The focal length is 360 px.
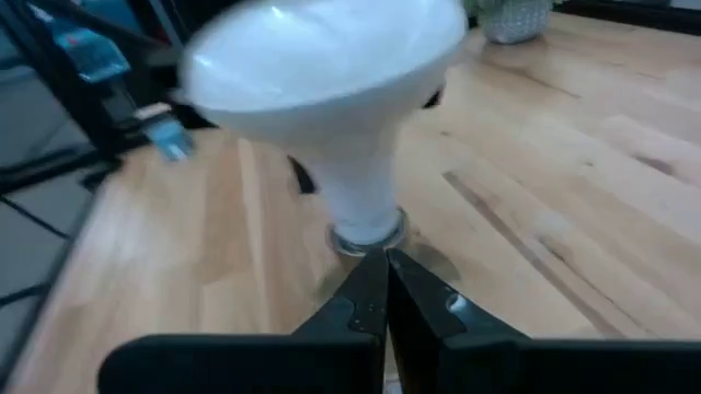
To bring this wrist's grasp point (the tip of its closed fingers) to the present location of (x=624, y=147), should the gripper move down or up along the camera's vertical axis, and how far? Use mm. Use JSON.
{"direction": "up", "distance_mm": 61}

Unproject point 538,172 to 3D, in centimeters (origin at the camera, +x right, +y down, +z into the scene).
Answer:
(15.4, -2.2, 29.3)

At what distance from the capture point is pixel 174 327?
258mm

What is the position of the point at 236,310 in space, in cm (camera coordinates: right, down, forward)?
(-8.4, 8.1, 25.7)

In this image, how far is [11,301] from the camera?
12.82 inches

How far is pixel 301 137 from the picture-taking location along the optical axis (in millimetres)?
149

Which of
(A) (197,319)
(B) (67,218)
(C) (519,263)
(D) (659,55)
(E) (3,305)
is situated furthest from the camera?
(B) (67,218)

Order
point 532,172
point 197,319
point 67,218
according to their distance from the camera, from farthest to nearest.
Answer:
point 67,218, point 532,172, point 197,319

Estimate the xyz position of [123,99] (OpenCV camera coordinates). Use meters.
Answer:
(-1.346, -0.587, 2.070)

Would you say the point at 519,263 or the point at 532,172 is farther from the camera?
the point at 532,172

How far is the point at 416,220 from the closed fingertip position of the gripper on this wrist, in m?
0.18

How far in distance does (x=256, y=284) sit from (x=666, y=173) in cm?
31.6

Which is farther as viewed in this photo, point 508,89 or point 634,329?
point 508,89

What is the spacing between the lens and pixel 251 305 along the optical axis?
0.843 feet

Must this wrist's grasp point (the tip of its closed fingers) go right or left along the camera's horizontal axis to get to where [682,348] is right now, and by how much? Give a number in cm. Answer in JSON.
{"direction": "right", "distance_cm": 2.2}

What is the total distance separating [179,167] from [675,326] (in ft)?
1.59

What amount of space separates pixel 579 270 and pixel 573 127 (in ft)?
0.55

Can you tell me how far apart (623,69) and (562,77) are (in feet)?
0.20

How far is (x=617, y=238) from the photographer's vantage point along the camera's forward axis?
228 mm

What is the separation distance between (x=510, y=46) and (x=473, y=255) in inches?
15.33

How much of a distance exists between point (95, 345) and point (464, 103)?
0.41 meters

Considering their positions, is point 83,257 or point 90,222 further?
point 90,222

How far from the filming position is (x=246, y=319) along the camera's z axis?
0.25 meters

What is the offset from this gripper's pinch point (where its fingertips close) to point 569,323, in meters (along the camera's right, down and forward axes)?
(0.109, 0.050, 0.085)

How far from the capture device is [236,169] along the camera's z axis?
0.42 meters

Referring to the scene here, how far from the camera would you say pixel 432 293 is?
0.244 ft

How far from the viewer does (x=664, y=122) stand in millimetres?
303
